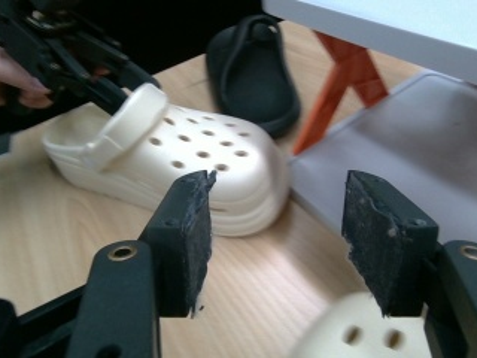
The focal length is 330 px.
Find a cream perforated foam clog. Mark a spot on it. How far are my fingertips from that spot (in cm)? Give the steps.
Where the fingertips would meet: at (276, 197), depth: about 11.2 cm
Cream perforated foam clog: at (122, 152), depth: about 25.6 cm
Forward = object depth - fingertip depth = 25.6 - 11.2 = 14.4 cm
Right of the fingertips: about -11.0 cm
Down from the fingertips: about -2.7 cm
Distance = sqrt(forward^2 + right^2 + down^2) = sqrt(14.4^2 + (-11.0)^2 + (-2.7)^2) = 18.3 cm
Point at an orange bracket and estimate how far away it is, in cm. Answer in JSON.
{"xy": [354, 73], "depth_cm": 30.5}
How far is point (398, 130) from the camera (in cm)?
33.1
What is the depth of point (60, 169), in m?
0.33
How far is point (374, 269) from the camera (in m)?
0.08
